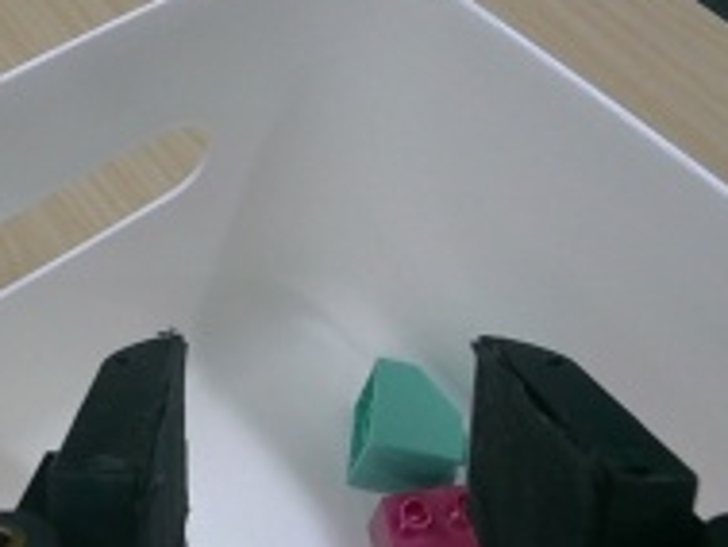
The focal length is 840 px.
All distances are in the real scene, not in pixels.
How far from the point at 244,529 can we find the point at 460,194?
0.417 ft

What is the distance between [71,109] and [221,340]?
124mm

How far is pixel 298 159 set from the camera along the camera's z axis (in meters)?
0.249

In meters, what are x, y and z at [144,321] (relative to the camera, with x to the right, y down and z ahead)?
(-0.071, 0.016, 0.265)

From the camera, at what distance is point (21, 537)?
63 millimetres

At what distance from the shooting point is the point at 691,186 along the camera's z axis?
0.582 feet

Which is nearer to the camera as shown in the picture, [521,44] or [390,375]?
[521,44]

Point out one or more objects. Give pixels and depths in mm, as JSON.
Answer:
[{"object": "pink brick", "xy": [429, 545], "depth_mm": 238}]

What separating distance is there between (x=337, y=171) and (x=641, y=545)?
0.616ft

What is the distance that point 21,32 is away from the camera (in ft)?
1.266

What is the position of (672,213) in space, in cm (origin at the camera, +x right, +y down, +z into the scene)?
(6.3, -1.2, 18.4)

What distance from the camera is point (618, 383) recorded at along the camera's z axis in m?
0.222

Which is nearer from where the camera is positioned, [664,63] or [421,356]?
[421,356]

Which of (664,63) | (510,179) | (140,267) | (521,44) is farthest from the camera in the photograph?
(664,63)

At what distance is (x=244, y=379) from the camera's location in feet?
0.960

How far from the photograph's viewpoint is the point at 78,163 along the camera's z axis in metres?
0.199

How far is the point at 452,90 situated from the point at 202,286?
0.110 metres

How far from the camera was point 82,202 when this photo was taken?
336 mm
